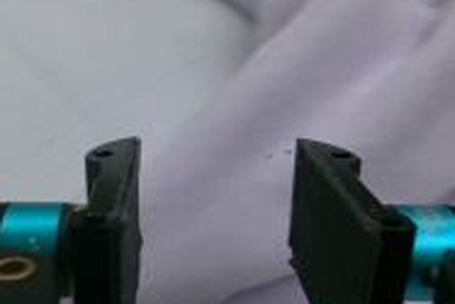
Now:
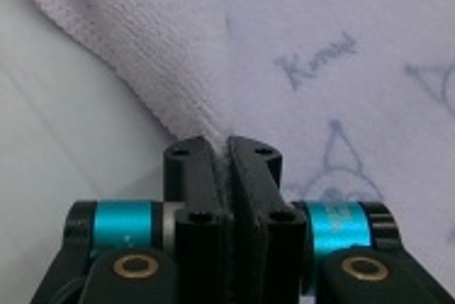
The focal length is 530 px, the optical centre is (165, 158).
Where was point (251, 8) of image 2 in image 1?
out of view
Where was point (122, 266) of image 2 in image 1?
on the gripper
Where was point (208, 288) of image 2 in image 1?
on the gripper
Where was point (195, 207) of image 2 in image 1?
on the gripper
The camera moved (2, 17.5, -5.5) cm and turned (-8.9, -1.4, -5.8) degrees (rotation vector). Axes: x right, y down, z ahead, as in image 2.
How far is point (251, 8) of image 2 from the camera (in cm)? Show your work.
Match in image 1: out of view, so can't triangulate
Estimated depth ≈ 14.6 cm
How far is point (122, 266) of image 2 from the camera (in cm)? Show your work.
Match in image 1: it moves with the camera, so can't triangulate
Estimated depth ≈ 7.0 cm
